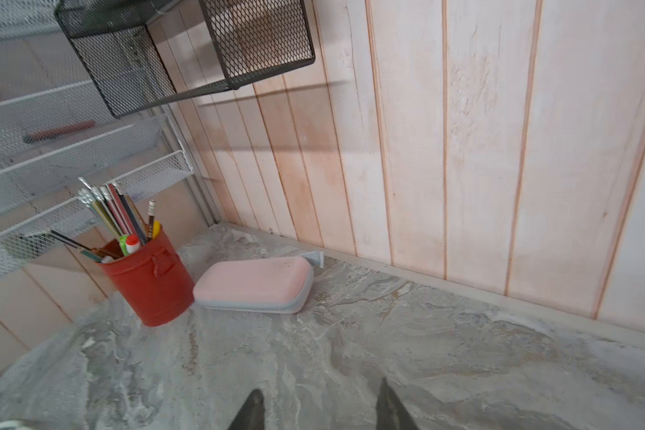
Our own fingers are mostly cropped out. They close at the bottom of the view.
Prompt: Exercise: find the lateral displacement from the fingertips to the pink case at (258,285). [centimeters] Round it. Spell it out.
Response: nine centimetres left

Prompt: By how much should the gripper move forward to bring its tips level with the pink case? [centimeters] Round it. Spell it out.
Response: twenty-six centimetres

